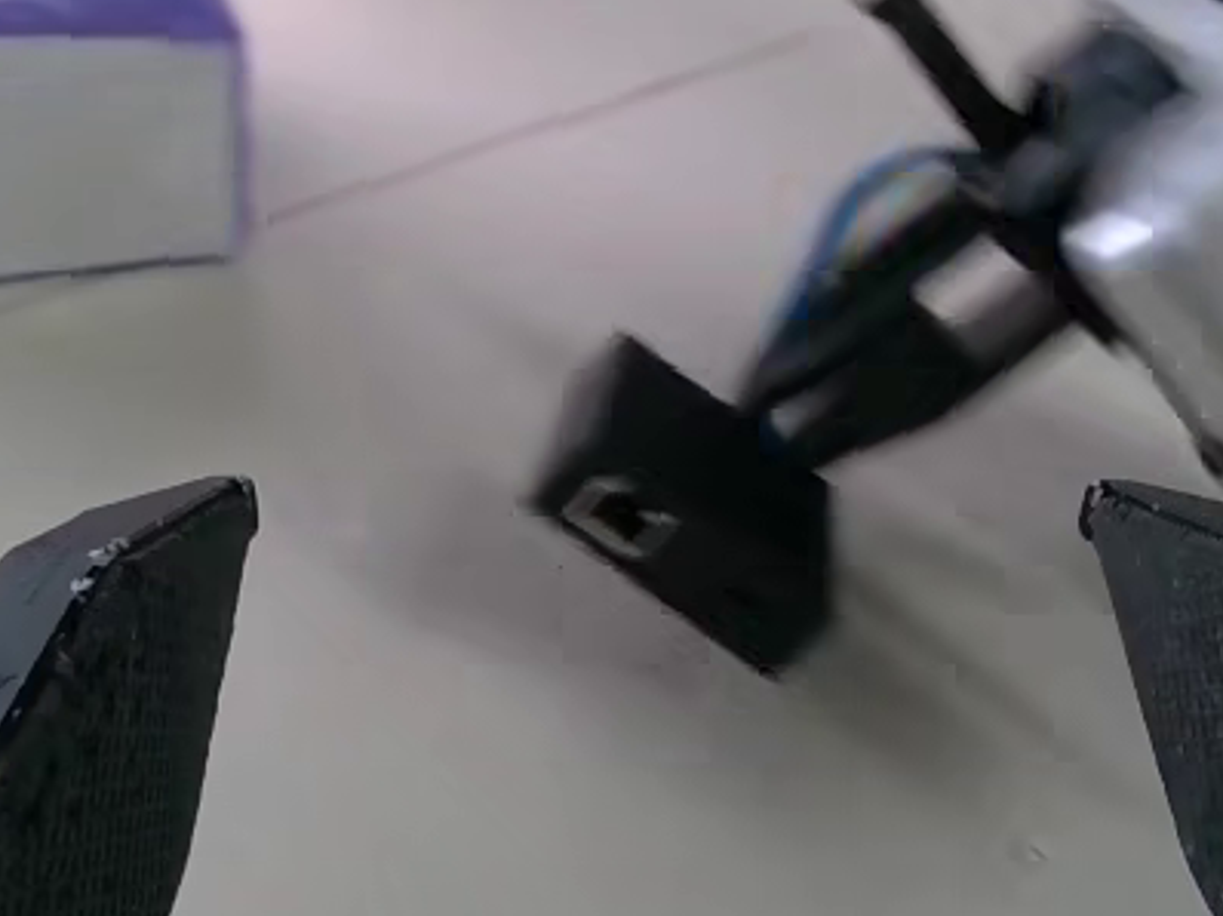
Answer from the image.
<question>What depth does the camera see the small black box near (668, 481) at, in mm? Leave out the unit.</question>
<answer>220</answer>
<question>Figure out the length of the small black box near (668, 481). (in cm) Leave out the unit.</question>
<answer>5.9</answer>
